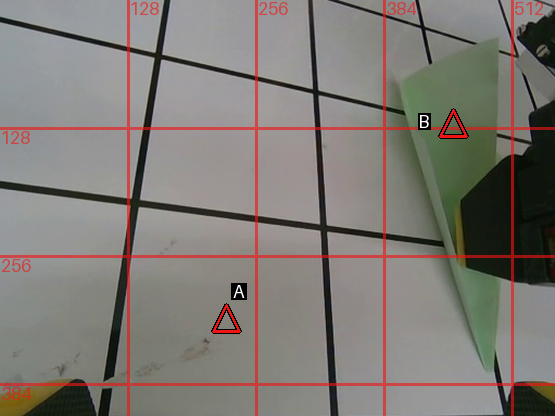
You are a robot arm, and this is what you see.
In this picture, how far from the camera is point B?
11.8 inches.

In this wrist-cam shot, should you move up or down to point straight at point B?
Up.

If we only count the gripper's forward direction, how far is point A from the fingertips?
3.8 inches.

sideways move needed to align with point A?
1.3 inches left.

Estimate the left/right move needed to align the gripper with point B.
4.3 inches right.

